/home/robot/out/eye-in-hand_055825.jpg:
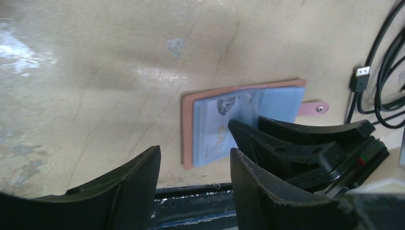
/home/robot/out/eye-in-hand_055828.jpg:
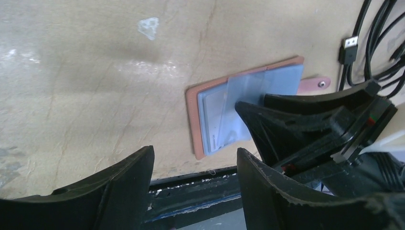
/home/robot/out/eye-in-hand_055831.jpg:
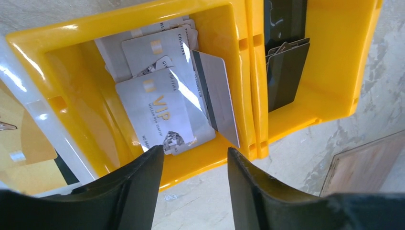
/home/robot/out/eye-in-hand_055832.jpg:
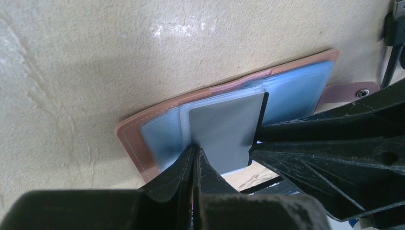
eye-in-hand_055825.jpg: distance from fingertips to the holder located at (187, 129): 8.3 centimetres.
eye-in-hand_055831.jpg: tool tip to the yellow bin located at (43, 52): 10.2 centimetres.
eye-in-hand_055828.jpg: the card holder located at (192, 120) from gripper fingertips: 8.5 centimetres.
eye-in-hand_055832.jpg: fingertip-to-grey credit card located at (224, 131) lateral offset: Right by 2.2 centimetres.
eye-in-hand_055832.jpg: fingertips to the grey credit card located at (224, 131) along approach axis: 1.0 centimetres.
